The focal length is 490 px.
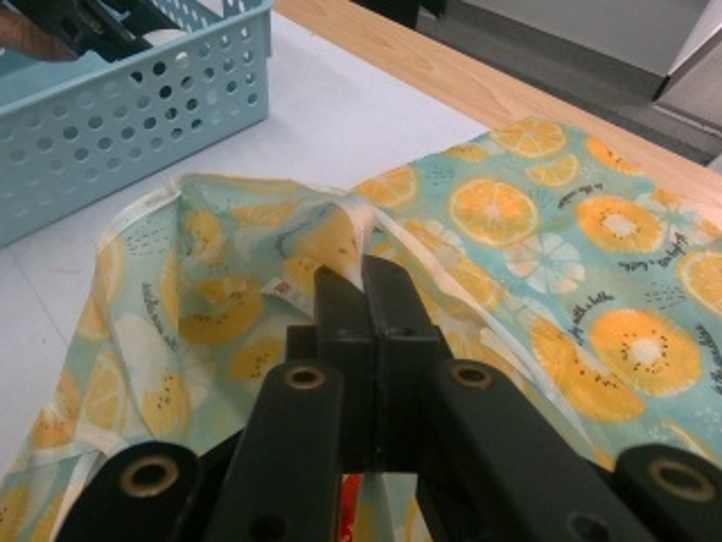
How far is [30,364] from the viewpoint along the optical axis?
22.9 centimetres

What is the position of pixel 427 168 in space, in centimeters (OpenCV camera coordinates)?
(4.2, -6.6, 31.8)

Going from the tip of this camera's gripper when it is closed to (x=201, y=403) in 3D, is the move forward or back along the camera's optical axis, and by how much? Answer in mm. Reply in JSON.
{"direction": "forward", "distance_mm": 108}

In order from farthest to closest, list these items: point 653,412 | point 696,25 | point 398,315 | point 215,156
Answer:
point 696,25
point 215,156
point 653,412
point 398,315

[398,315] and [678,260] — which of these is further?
[678,260]

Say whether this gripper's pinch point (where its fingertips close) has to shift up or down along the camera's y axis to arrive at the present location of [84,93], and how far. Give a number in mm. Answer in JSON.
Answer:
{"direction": "up", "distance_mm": 100}

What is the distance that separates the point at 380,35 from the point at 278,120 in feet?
0.622

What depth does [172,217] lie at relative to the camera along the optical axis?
190 mm

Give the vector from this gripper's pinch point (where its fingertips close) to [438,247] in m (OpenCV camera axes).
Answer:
(0.045, -0.020, 0.168)

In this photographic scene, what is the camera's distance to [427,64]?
44.8 centimetres

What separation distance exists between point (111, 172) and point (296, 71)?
17.9cm

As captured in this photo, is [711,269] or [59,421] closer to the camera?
[59,421]

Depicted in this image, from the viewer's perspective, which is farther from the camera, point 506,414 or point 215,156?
point 215,156

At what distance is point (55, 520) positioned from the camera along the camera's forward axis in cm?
18.5

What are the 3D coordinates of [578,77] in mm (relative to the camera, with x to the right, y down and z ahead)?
(672, -601, 1589)

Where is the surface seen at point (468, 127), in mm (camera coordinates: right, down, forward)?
(76, -102, 359)

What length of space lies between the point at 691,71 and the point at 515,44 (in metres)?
0.526

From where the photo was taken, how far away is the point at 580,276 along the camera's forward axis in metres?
0.276

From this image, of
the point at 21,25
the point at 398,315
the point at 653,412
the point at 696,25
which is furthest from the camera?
the point at 696,25

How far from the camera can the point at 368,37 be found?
18.76 inches

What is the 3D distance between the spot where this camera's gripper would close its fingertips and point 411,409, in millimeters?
35

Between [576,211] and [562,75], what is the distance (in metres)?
1.509

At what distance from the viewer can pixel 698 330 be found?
0.844 ft

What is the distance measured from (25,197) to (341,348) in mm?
262

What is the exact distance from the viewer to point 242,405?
0.729 ft

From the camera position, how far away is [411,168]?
318 millimetres

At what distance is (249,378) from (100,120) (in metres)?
0.167
